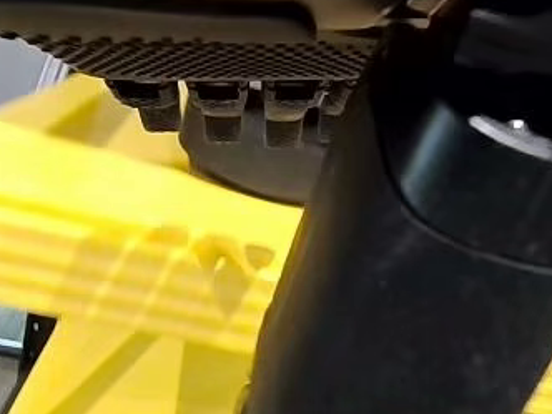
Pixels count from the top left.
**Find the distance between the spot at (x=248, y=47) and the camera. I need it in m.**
The spot at (x=248, y=47) sits about 0.076 meters away.

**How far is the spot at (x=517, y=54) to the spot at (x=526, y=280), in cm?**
It comes to 2.9 centimeters.

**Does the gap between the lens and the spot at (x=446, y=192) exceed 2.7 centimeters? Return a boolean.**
True

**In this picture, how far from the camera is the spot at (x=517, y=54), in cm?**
It's roughly 6.2 centimeters from the lens.

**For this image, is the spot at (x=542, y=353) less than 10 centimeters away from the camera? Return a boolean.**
True

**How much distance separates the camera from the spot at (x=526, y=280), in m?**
Its depth is about 0.067 meters.

